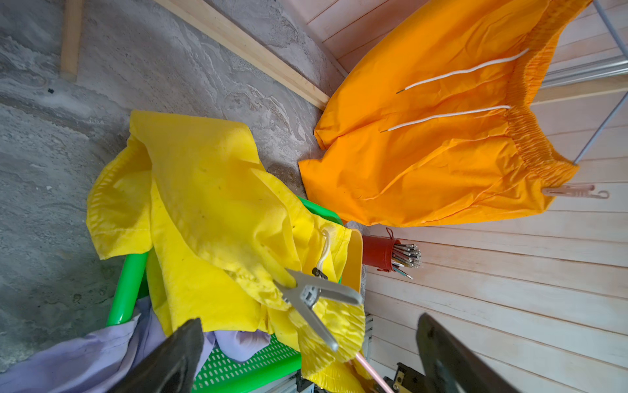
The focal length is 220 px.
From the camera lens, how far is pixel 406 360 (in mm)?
748

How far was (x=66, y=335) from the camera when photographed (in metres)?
0.232

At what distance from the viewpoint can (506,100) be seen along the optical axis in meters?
0.379

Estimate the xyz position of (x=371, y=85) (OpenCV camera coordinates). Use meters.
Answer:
(0.133, -0.228, 0.465)

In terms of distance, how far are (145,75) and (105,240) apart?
0.207 metres

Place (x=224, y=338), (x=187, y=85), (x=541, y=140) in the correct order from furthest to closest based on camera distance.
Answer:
(x=541, y=140), (x=187, y=85), (x=224, y=338)

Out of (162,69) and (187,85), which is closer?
(162,69)

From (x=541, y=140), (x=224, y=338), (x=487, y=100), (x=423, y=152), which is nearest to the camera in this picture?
(x=224, y=338)

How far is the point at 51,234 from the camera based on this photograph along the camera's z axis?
8.83 inches

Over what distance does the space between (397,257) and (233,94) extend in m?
0.566

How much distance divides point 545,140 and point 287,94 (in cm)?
45.4

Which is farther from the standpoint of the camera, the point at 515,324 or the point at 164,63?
the point at 515,324

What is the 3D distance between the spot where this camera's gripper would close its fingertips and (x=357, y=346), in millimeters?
86

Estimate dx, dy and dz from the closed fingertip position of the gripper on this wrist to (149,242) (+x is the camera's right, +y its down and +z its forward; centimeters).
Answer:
(-15.1, -1.4, 11.4)

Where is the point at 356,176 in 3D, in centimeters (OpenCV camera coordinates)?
(12.1, -5.9, 56.0)

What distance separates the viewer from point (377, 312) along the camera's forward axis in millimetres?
828

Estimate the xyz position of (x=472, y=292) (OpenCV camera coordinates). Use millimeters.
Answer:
(493, 257, 661)

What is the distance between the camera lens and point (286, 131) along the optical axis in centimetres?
46.1

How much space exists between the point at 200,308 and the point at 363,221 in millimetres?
439

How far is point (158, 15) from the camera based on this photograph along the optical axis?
0.290m

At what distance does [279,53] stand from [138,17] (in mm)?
237

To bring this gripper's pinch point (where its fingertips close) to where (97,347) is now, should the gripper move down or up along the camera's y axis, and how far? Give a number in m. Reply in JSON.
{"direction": "down", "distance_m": 0.061}

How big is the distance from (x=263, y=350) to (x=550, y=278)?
729 millimetres

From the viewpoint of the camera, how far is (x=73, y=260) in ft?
0.774

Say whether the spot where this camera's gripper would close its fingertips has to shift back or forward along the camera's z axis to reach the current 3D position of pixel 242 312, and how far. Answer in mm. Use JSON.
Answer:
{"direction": "forward", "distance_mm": 156}

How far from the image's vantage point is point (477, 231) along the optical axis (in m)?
0.670

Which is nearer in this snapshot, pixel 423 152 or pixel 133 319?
pixel 133 319
